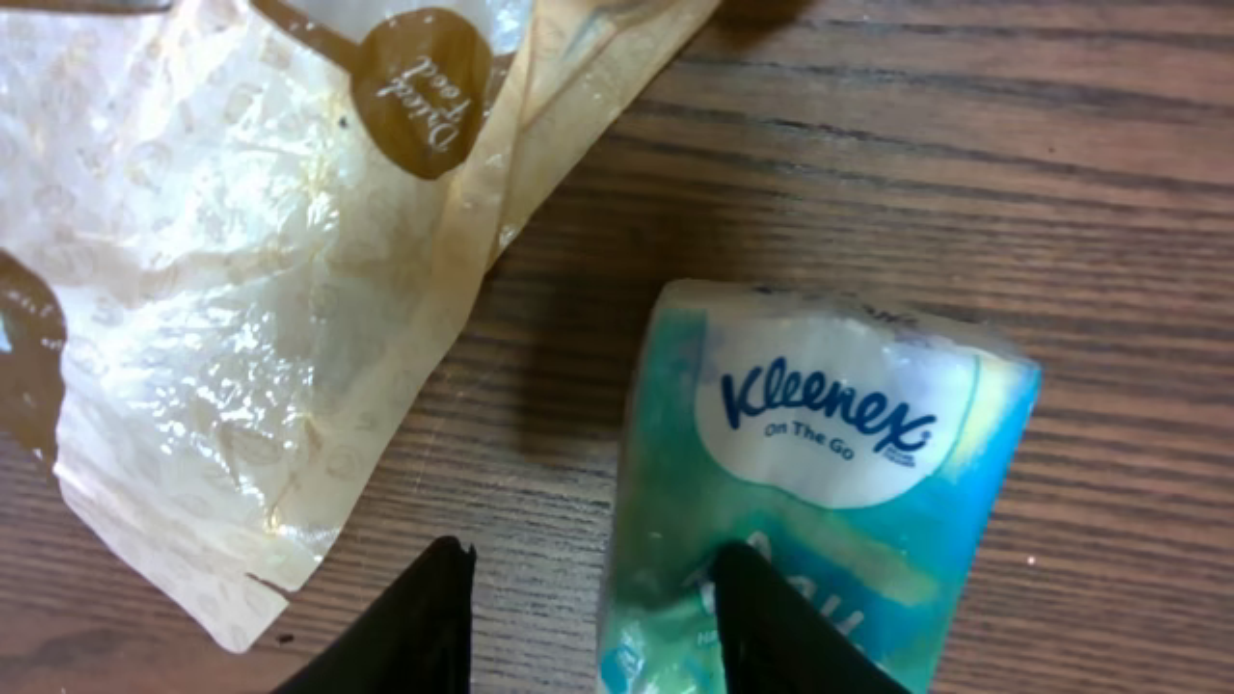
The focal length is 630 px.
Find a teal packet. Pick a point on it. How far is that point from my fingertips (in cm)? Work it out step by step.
Where the fingertips would meet: pixel (610, 573), depth ≈ 9.5 cm
Teal packet: pixel (830, 413), depth ≈ 8.1 cm
Forward = object depth − fingertip depth = 8.1 − 9.5 = -1.4 cm
Right of the fingertips ≈ 2.8 cm
Down from the fingertips ≈ -2.6 cm
Distance = √(forward² + right² + down²) = √((-1.4)² + 2.8² + (-2.6)²) = 4.1 cm
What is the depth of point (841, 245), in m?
0.10
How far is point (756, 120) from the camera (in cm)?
9.8
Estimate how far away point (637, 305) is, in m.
0.11
